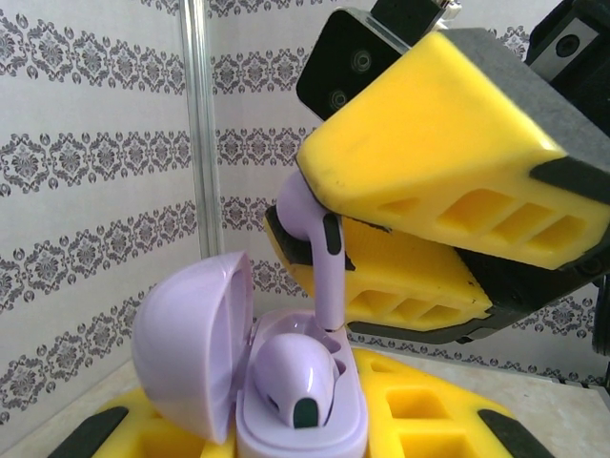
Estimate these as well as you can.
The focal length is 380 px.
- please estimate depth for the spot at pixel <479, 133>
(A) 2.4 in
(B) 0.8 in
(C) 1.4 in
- A
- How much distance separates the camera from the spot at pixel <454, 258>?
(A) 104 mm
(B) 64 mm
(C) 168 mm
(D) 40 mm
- A
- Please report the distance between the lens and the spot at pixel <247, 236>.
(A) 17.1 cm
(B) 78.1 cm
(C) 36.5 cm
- B
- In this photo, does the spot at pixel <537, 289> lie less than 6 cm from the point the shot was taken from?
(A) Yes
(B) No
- B
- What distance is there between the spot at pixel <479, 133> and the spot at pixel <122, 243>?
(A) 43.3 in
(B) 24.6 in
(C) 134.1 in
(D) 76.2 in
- B
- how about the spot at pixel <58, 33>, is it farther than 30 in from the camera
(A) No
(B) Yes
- A
